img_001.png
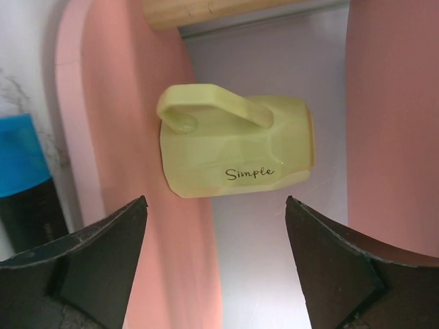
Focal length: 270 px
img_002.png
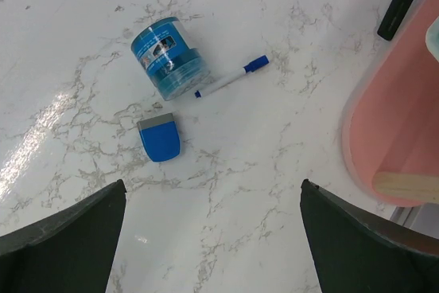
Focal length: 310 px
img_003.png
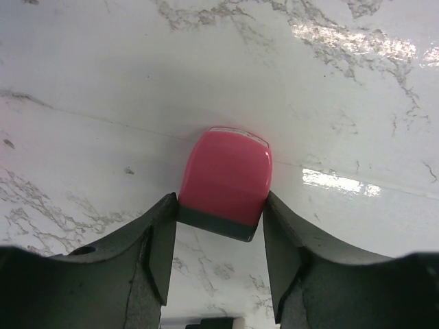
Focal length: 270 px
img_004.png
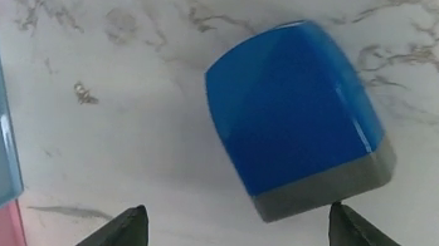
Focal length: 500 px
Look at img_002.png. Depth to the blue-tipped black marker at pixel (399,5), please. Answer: 43.8 centimeters
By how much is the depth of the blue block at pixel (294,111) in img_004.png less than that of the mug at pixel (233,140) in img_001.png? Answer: 5.2 centimeters
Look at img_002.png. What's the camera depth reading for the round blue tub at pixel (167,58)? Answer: 32.8 centimeters
